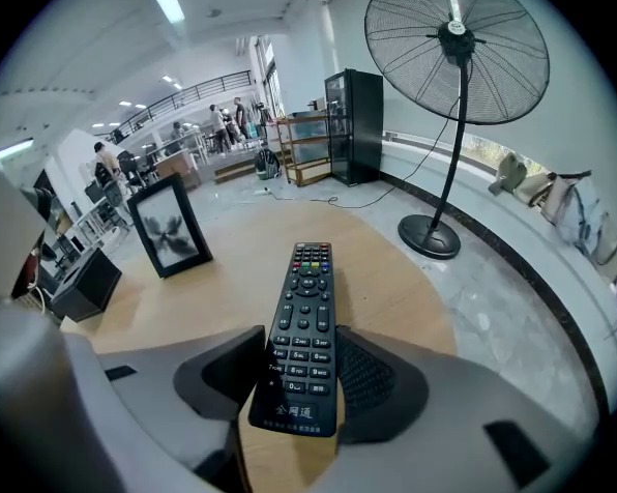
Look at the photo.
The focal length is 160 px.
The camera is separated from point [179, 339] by 5.7 in.
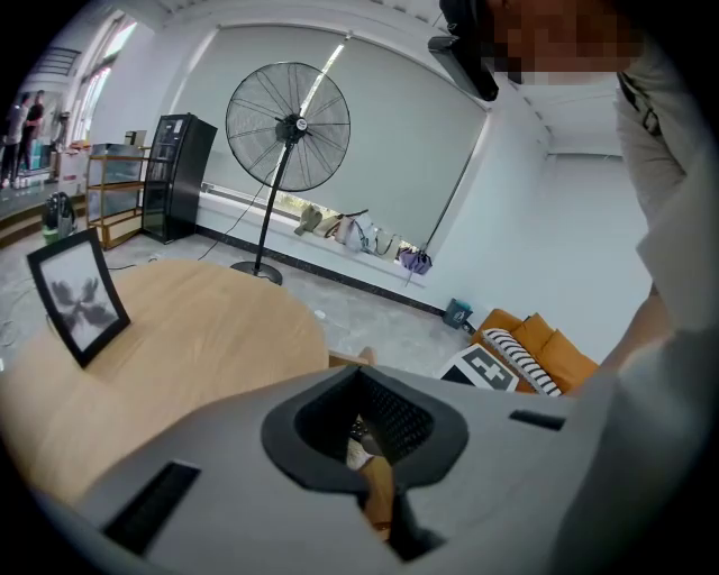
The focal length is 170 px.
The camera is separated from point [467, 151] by 56.2 in.
